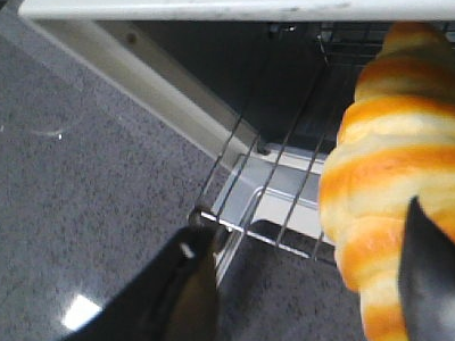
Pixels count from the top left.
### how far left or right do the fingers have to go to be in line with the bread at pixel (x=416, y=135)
right by 4.0 centimeters

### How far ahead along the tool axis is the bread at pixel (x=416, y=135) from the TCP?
8.4 centimeters

